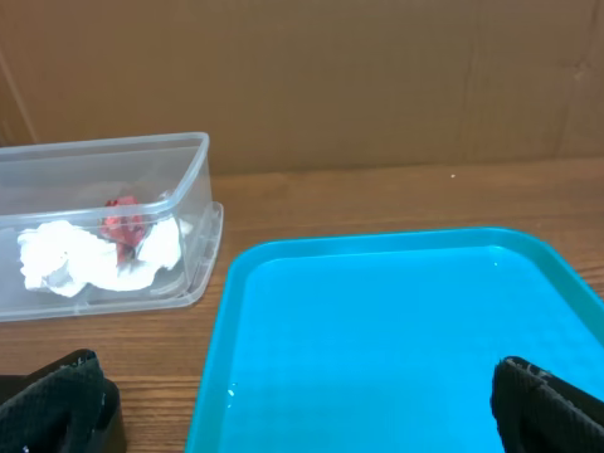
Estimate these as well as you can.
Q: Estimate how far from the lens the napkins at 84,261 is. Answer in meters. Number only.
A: 0.369
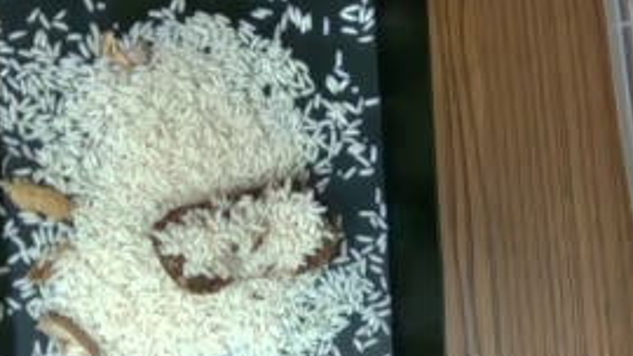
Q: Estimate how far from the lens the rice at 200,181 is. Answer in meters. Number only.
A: 0.296
